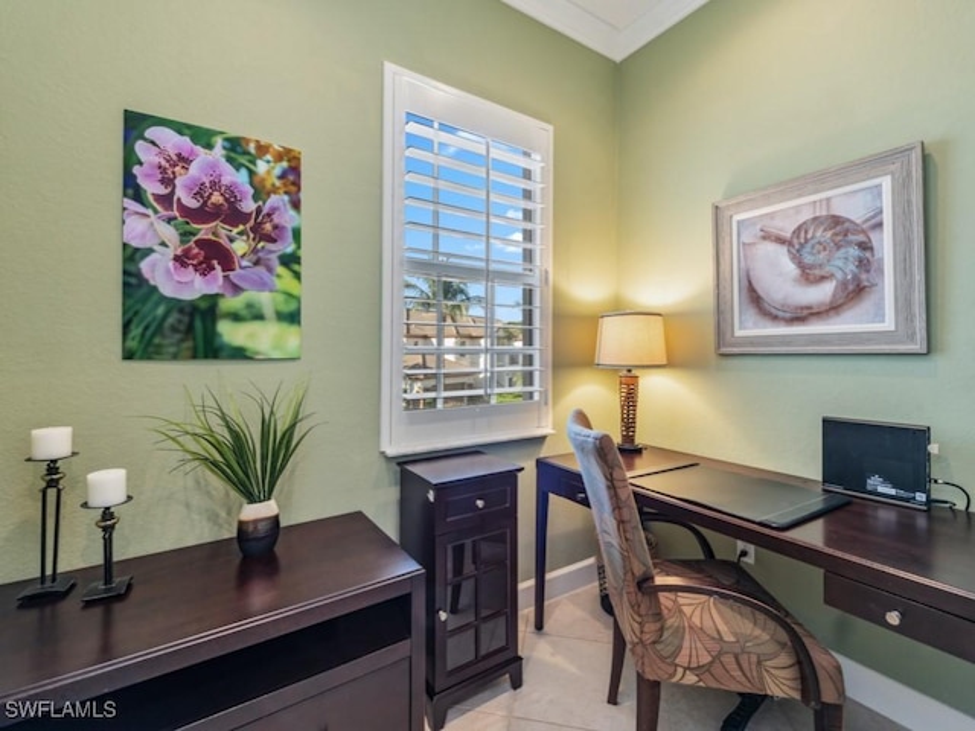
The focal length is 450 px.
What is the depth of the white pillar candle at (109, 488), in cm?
107.9
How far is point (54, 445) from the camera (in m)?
1.117
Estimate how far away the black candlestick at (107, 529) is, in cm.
110.4
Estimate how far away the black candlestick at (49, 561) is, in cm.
113.6
